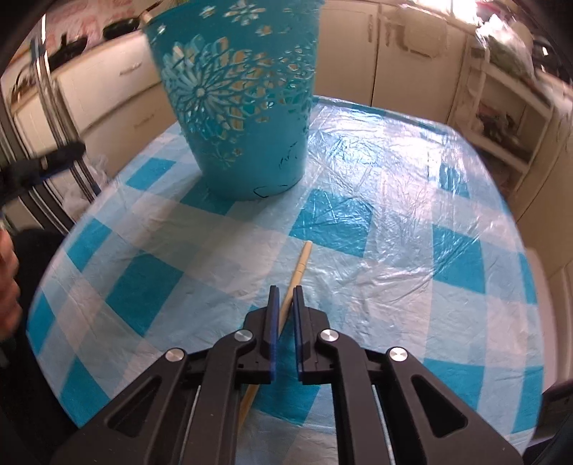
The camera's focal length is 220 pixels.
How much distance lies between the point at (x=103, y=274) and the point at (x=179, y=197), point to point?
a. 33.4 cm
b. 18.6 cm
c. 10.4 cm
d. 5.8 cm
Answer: c. 10.4 cm
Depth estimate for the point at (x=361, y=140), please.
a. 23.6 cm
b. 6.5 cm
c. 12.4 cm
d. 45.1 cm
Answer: a. 23.6 cm
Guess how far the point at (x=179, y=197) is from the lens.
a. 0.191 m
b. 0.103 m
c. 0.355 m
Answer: a. 0.191 m
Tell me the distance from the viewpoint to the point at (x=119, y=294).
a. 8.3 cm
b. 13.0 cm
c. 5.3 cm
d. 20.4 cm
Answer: b. 13.0 cm
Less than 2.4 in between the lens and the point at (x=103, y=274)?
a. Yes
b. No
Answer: b. No
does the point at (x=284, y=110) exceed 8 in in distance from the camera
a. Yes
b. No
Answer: b. No
